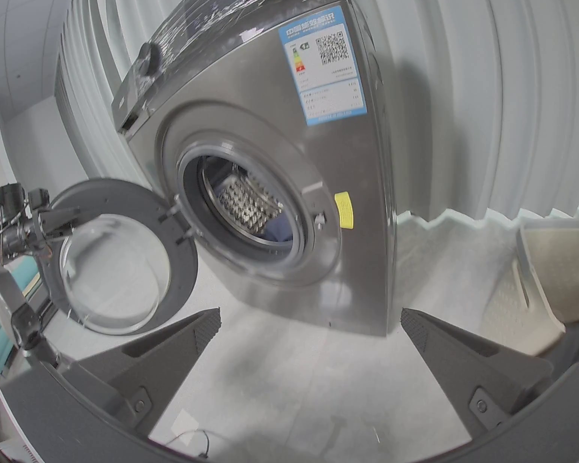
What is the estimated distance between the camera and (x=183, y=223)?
49.5 cm

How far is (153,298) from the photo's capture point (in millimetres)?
489

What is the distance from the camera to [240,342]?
2.188 ft

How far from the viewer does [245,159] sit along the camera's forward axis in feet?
0.91

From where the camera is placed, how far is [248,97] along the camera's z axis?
0.20 m

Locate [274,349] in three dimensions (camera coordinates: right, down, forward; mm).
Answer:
(-56, 399, 609)

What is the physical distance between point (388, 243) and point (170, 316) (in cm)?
63.1

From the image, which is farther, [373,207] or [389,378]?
[389,378]

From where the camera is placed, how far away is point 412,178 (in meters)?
0.68

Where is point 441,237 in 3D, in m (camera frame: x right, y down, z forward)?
(0.647, 0.037, 0.694)

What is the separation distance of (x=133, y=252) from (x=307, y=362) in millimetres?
575

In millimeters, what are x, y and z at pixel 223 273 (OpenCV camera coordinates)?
(-221, 143, 639)

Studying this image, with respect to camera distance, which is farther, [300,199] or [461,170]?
[461,170]

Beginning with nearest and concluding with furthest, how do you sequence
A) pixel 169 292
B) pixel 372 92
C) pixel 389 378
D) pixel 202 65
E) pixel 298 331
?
pixel 372 92 < pixel 202 65 < pixel 389 378 < pixel 169 292 < pixel 298 331

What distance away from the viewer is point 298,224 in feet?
1.05

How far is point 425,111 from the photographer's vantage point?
488 mm

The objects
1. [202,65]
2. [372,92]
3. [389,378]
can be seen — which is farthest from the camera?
[389,378]

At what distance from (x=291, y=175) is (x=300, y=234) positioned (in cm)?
11.1

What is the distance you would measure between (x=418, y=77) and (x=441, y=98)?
0.357 feet

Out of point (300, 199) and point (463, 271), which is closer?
point (300, 199)

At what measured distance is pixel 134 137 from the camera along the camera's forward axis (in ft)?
1.21

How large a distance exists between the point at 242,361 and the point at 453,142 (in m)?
1.12

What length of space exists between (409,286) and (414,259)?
0.13 m
